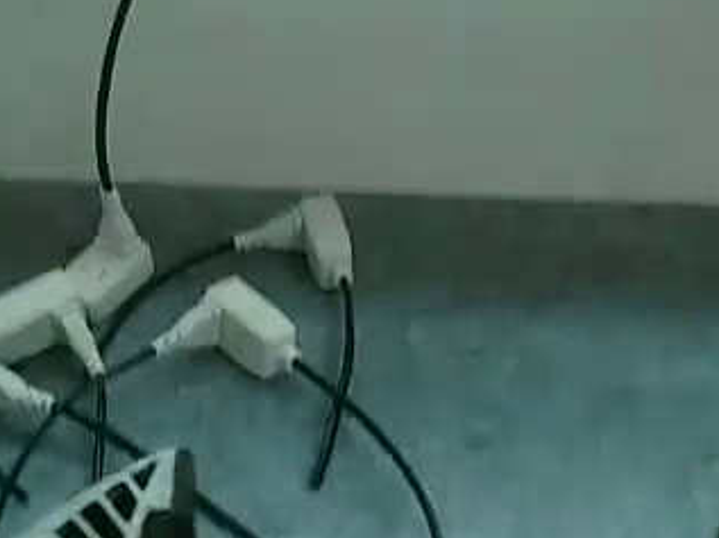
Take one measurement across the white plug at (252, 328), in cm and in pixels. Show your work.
Real span ≈ 5.4 cm
Edge pixels: (185, 313), (295, 338)
Span in the image = √((295 − 185)² + (338 − 313)²) = 113 px
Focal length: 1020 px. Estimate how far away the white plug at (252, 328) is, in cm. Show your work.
Depth = focal length × real span / span in the image = 1020 × 5.4 / 113 = 48.7 cm
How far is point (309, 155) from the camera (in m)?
0.593
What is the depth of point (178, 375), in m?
0.482
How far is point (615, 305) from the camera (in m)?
0.533
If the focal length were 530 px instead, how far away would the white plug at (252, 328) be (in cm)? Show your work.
Depth = focal length × real span / span in the image = 530 × 5.4 / 113 = 25.3 cm
